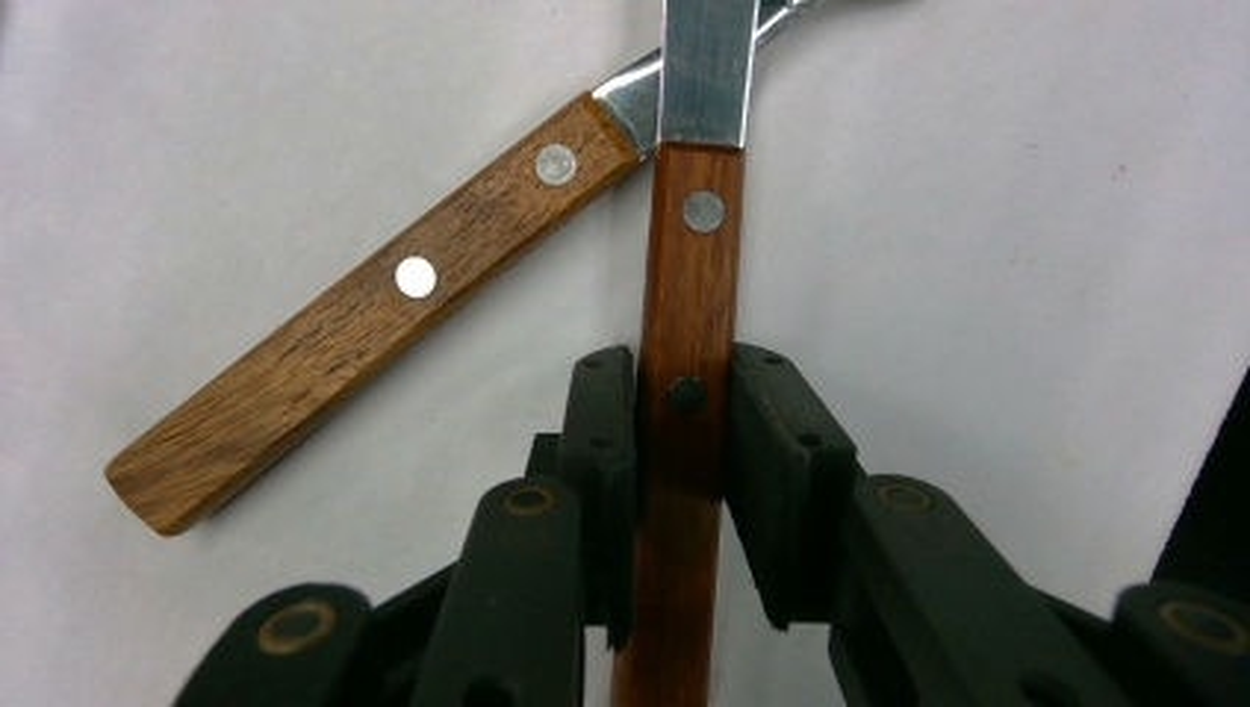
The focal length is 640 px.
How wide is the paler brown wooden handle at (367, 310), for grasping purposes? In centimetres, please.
Maybe 1.4 centimetres.

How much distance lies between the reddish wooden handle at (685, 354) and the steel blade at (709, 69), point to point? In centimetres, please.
That's roughly 3.9 centimetres.

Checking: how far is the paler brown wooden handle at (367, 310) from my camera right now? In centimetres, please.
Somewhere near 10.0 centimetres.

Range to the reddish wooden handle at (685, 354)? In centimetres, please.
I'd say 8.8 centimetres.

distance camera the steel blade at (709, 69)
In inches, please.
Looks like 3.4 inches.

